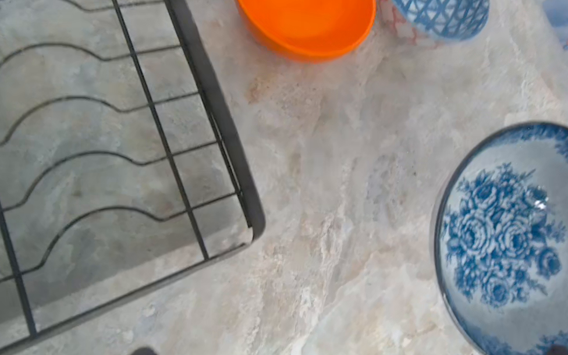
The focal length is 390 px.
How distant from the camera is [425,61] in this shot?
0.368 meters

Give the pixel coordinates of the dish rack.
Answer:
[192, 57]

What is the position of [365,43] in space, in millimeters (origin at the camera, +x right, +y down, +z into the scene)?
(79, -119, 356)

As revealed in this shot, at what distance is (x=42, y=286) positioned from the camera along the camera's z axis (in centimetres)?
26.4

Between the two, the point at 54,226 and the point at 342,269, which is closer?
the point at 54,226

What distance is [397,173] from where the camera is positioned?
33.2 centimetres

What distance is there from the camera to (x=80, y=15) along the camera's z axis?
30.1cm

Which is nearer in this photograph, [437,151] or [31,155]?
[31,155]

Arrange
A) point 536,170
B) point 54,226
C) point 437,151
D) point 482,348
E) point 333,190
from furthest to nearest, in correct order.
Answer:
point 437,151 → point 333,190 → point 54,226 → point 536,170 → point 482,348

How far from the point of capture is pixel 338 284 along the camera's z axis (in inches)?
11.82

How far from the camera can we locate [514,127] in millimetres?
185

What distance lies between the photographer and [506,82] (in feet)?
1.269

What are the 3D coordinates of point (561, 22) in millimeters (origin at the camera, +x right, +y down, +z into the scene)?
(390, -204, 476)

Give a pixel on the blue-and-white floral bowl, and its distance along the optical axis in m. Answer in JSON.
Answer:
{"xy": [515, 245], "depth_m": 0.225}

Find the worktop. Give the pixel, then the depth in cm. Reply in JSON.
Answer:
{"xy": [333, 148], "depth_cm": 32.4}

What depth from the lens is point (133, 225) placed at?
0.280 metres

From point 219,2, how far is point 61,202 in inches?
7.16

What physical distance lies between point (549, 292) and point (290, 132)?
0.686 ft

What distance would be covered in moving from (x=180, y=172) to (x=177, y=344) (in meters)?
0.104

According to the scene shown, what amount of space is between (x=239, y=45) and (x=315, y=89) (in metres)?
0.070
